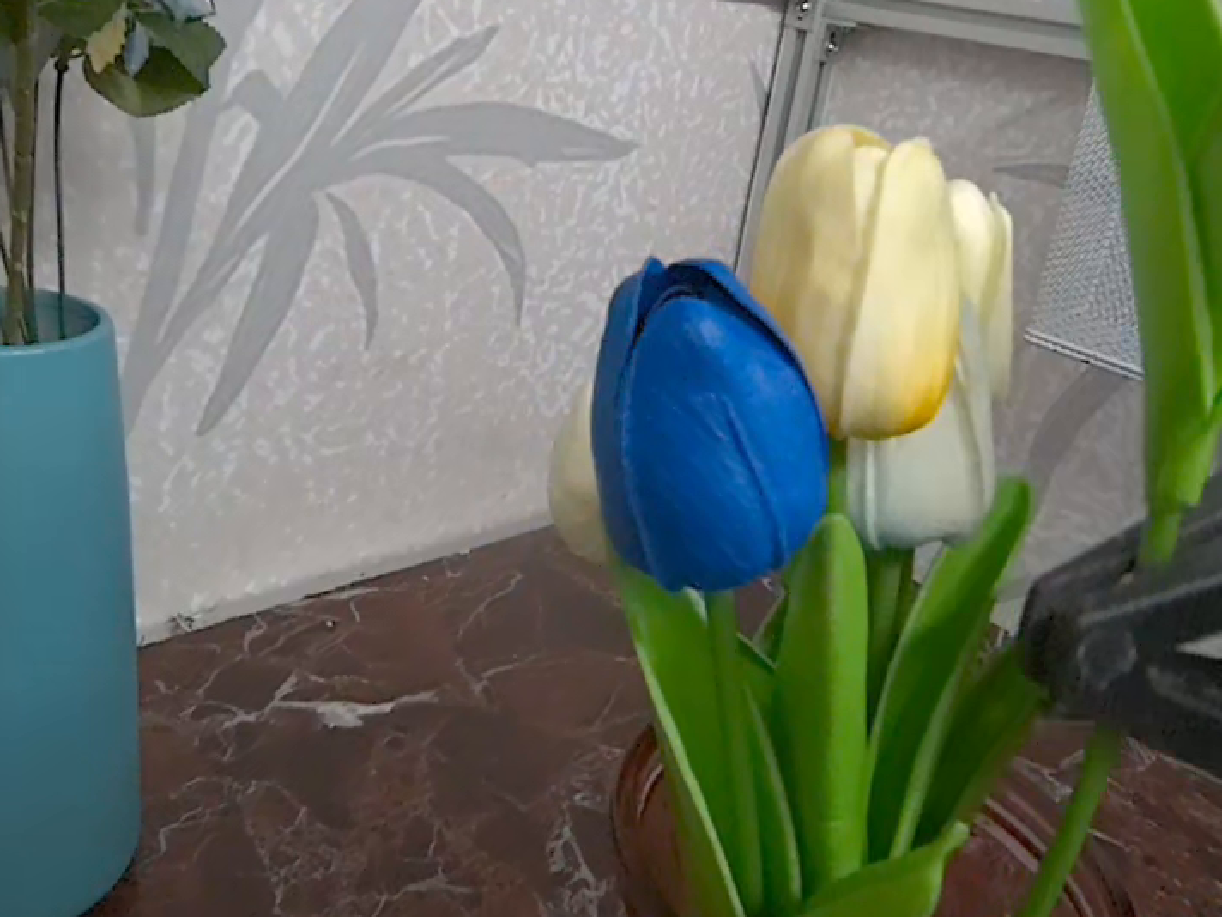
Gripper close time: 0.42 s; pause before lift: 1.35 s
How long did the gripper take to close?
The gripper took 0.42 s to close.
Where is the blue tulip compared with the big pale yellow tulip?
The blue tulip is next to the pale yellow one, to its left and slightly in front.
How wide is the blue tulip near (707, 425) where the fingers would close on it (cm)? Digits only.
3.2
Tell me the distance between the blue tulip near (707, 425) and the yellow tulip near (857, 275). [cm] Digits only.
3.3
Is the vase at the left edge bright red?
No, it's teal
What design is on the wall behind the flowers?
Large grey leaves
